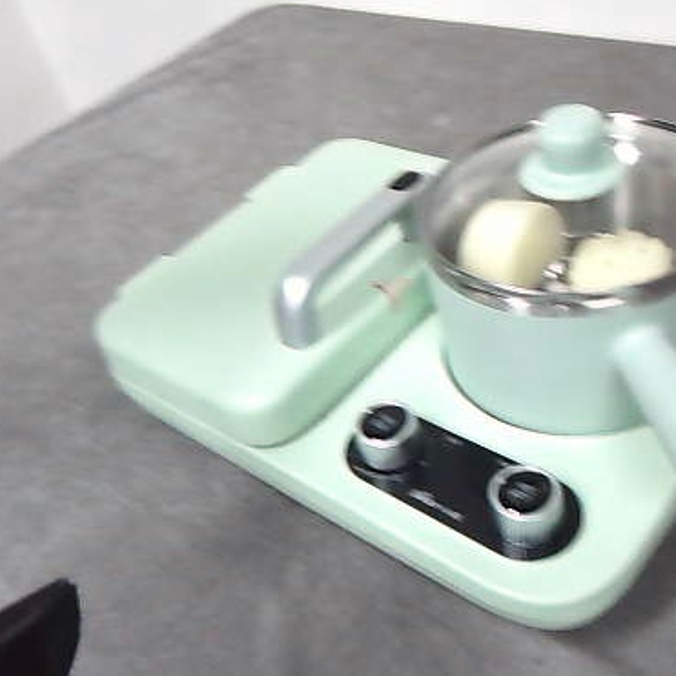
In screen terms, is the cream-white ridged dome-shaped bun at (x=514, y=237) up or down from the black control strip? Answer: up
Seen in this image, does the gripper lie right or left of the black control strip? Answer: left
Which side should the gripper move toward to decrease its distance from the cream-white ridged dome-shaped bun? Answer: right
